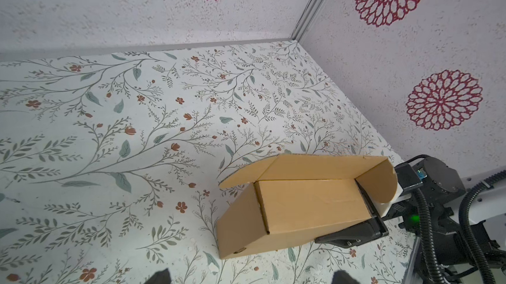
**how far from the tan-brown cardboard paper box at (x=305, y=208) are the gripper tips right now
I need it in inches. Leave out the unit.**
4.5

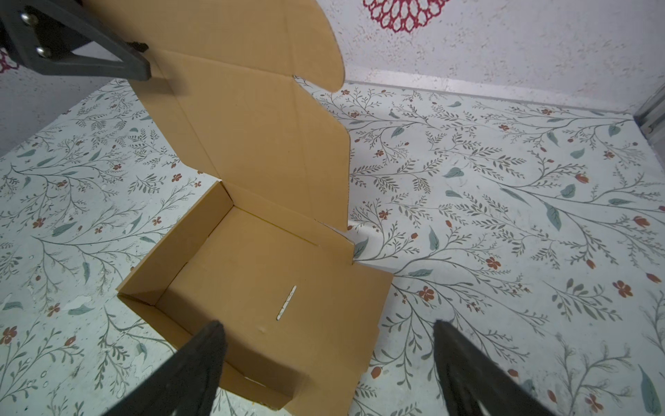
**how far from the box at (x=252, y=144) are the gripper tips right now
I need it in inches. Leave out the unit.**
6.1

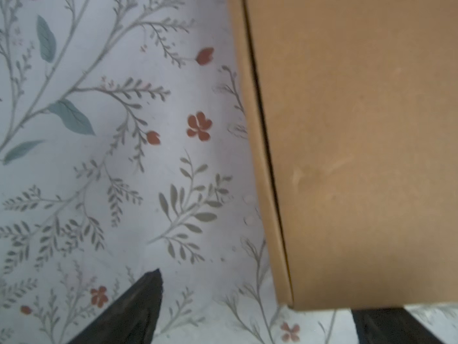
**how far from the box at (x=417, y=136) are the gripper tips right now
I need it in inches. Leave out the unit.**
3.2

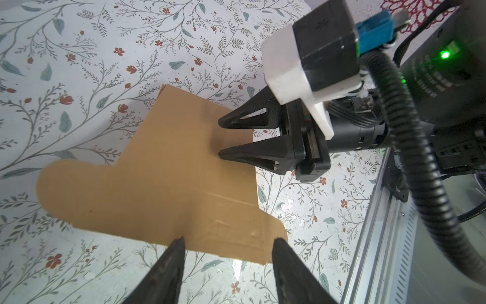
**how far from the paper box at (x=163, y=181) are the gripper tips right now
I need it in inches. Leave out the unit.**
3.2

